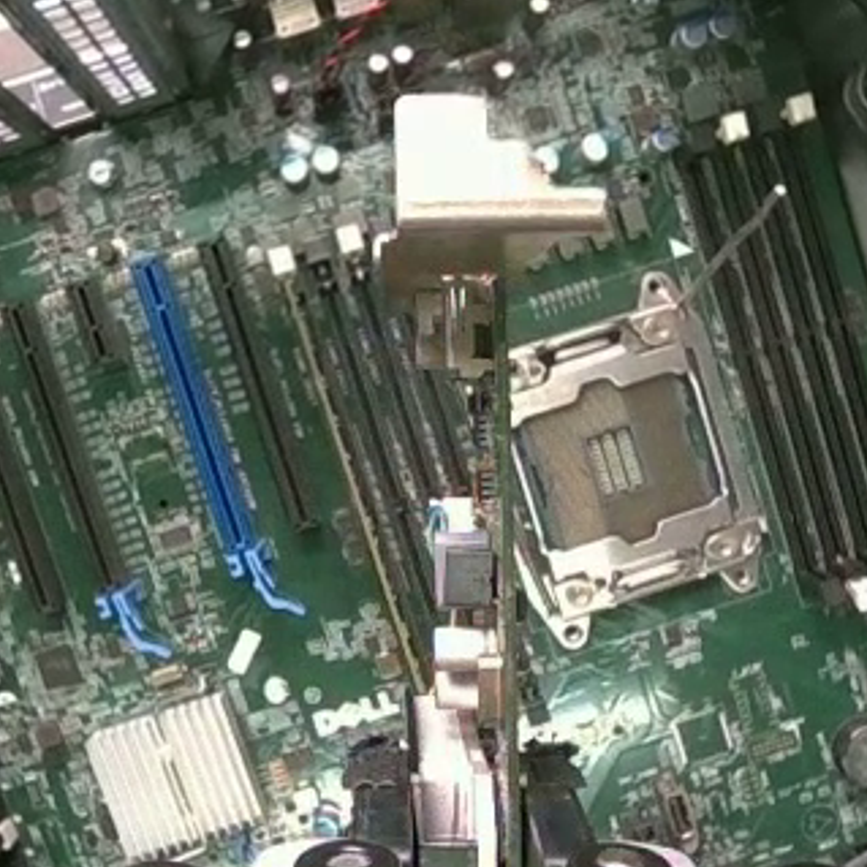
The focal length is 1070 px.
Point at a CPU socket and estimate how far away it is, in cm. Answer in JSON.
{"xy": [640, 504], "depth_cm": 32.7}
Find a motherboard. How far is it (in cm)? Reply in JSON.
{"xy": [139, 444], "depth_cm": 32.3}
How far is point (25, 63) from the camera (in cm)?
25.8
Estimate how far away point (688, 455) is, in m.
0.33
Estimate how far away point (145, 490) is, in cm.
32.4
